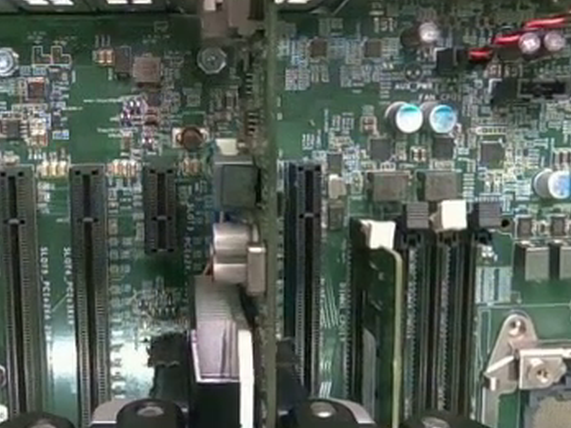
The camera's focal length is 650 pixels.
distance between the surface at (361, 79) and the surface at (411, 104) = 16 mm
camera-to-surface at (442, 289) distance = 202 mm
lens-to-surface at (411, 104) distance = 194 mm
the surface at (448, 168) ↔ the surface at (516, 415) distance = 82 mm
